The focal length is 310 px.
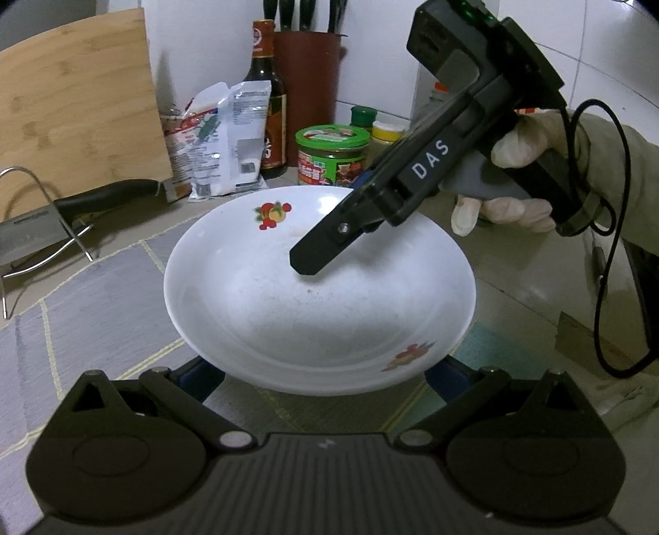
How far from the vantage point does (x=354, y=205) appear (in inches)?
5.06

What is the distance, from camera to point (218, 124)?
0.346 meters

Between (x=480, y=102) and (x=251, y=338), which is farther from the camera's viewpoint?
(x=251, y=338)

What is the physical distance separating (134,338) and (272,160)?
12.42 inches

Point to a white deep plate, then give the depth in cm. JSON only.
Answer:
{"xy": [321, 313], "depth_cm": 17.6}

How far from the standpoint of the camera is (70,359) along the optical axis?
0.625 feet

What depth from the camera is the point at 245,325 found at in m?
0.167

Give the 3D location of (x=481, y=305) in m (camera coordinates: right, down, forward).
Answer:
(0.155, 0.030, 0.279)

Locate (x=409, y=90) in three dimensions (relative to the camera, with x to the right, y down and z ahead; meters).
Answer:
(0.123, -0.278, 0.386)

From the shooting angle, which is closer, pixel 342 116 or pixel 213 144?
pixel 213 144

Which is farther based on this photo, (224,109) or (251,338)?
(224,109)

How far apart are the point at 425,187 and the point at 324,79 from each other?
41.3 cm

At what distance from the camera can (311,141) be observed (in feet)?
1.208

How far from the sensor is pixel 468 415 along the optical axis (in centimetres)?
6.7

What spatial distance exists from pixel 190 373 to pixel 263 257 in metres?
0.113

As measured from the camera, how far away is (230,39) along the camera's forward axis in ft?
1.198

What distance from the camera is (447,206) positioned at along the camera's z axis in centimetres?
42.5

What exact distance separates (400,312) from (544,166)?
0.431 ft

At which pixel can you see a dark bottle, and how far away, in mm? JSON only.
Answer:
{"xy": [268, 107], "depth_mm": 368}
